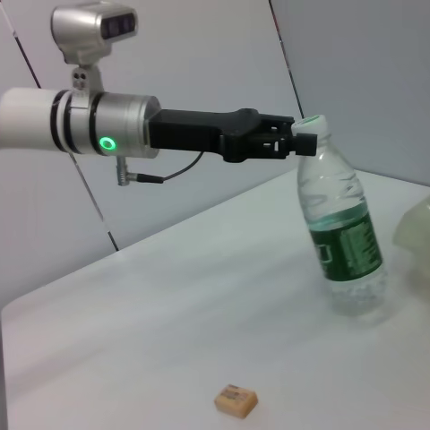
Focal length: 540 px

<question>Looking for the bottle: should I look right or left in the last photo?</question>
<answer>right</answer>
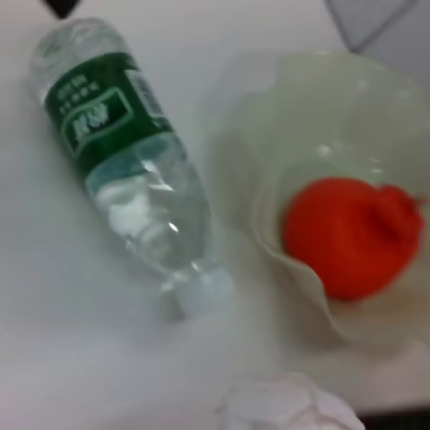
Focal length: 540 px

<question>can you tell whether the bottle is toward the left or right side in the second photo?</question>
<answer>left</answer>
